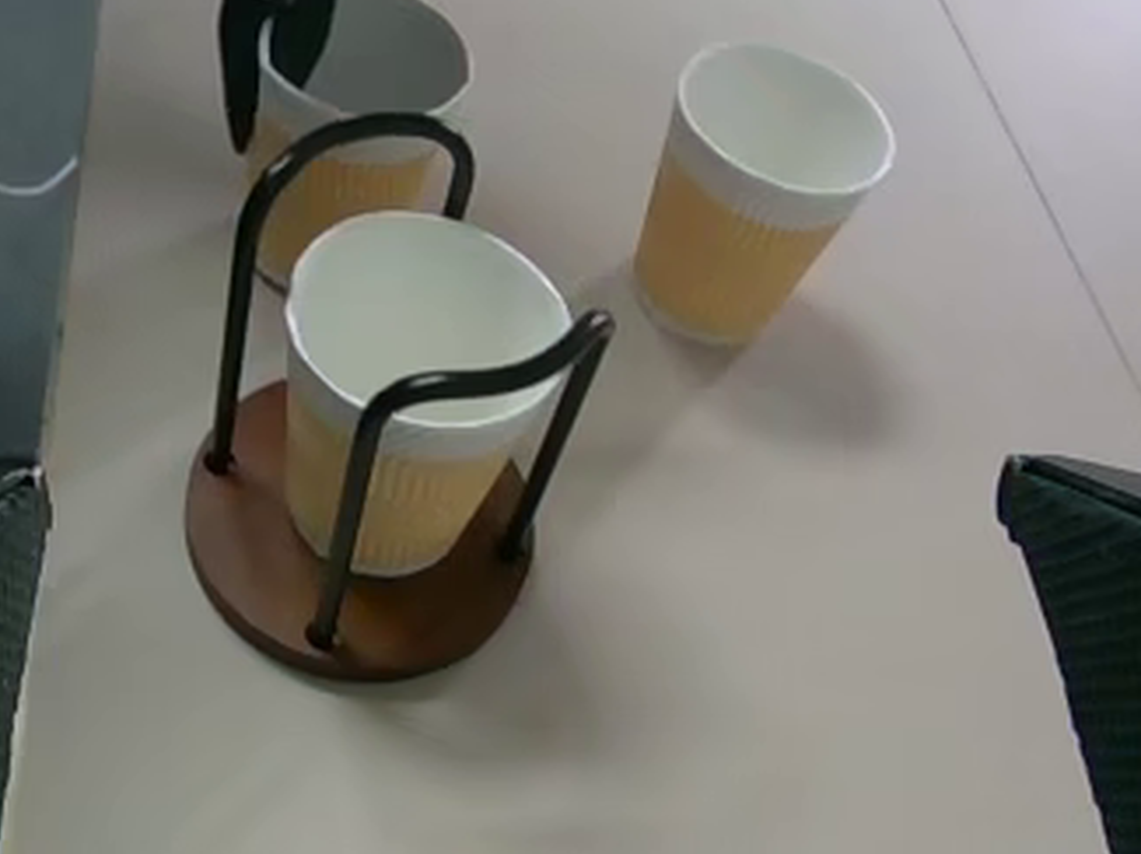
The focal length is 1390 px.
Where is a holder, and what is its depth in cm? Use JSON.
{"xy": [306, 614], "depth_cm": 37.8}
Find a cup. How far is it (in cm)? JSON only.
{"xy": [782, 145], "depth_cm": 46.9}
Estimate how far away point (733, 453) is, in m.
0.445
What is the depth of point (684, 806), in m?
0.367
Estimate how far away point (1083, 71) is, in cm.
61.6
